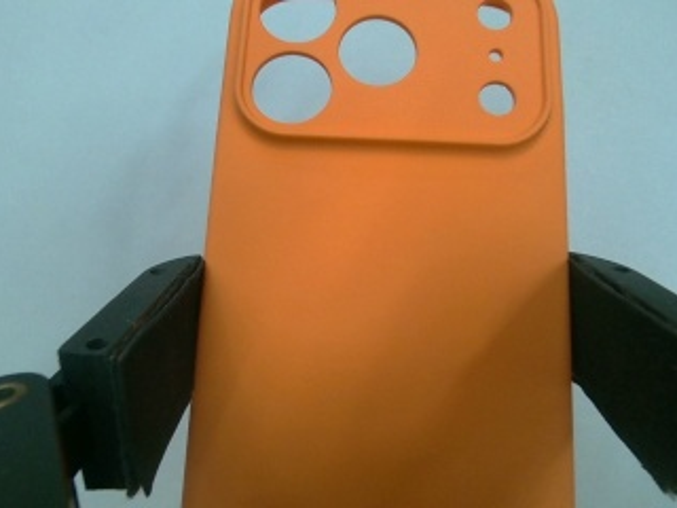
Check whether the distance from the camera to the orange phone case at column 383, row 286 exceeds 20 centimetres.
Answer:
no
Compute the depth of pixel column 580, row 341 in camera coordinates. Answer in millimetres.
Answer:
83
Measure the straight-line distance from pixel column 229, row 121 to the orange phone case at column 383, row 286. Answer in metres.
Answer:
0.04
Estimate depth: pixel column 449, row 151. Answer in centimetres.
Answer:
9
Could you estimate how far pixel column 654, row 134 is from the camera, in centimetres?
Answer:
18
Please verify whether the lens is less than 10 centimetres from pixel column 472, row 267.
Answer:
yes
